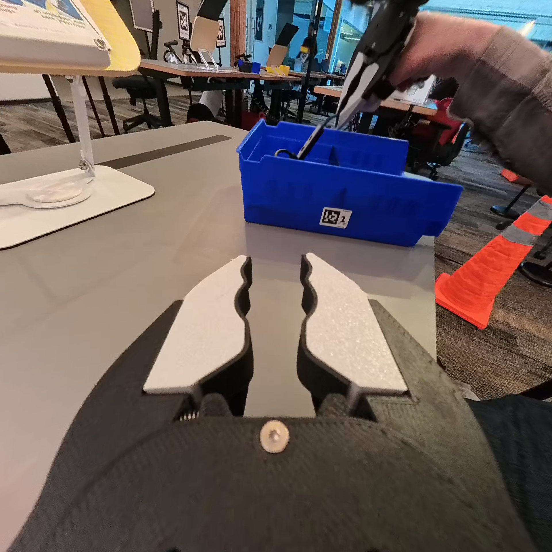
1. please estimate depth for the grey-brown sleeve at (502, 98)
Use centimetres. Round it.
31
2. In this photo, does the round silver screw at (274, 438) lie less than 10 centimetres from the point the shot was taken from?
Yes.
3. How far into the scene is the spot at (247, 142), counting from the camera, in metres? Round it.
0.32
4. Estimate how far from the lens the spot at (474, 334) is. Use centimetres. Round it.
116
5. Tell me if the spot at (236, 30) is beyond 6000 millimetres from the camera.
No.
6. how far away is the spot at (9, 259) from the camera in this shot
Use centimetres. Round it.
25
